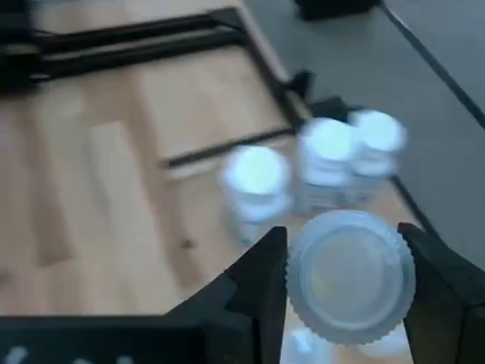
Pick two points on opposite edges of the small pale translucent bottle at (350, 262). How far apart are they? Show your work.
Real size ≈ 3.3 cm
Edges: (350, 210), (350, 344)
Apparent size = 344 − 210 = 134 px
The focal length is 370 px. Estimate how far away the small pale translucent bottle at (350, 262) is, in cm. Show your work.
Distance from the camera = focal length × real size / apparent size = 370 × 3.3 / 134 = 9.1 cm
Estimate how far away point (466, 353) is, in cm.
6.1
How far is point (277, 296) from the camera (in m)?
0.085
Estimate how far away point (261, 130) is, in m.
0.566
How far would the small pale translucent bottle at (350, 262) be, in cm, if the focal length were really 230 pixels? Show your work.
Distance from the camera = focal length × real size / apparent size = 230 × 3.3 / 134 = 5.7 cm
